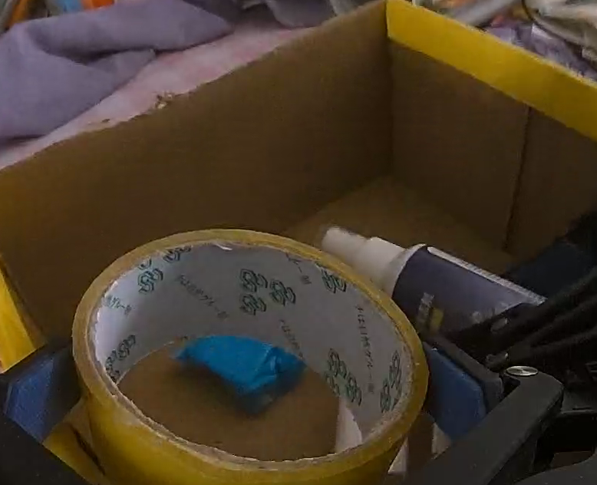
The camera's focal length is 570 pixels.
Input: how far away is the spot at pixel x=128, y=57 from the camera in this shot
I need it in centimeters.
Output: 49.9 centimeters
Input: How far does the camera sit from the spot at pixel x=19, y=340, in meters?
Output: 0.158 meters
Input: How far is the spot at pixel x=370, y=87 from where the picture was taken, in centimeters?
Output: 30.9 centimeters
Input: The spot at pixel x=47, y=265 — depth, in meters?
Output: 0.240 meters
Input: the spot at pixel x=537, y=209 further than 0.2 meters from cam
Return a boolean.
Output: True
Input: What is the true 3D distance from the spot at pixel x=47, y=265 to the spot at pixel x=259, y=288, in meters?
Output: 0.126 meters
